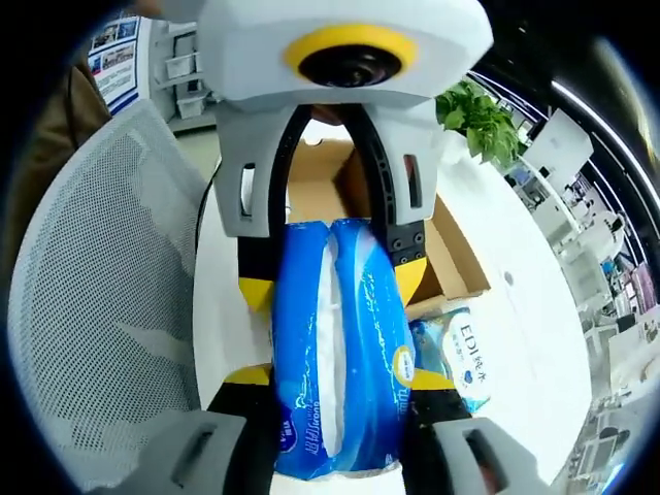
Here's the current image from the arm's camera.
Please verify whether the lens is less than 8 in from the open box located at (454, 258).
No.
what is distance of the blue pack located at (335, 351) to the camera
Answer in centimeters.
8.1
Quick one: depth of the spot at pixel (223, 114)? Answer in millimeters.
66
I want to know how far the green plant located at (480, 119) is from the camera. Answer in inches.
16.2
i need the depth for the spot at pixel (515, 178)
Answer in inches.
106.8
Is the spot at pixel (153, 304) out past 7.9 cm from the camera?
Yes.
